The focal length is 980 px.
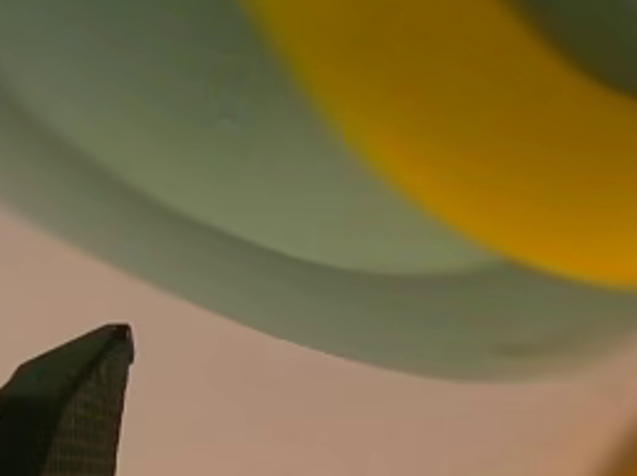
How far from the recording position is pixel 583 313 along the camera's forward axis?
215 millimetres

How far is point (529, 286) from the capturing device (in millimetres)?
213

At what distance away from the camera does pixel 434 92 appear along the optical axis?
0.644ft

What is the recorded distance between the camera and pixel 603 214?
0.688ft

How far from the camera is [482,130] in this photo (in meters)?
0.200

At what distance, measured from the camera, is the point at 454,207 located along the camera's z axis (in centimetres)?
20.6

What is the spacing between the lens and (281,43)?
189mm

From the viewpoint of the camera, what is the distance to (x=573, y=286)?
0.700 feet

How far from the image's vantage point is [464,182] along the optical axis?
20.4 centimetres
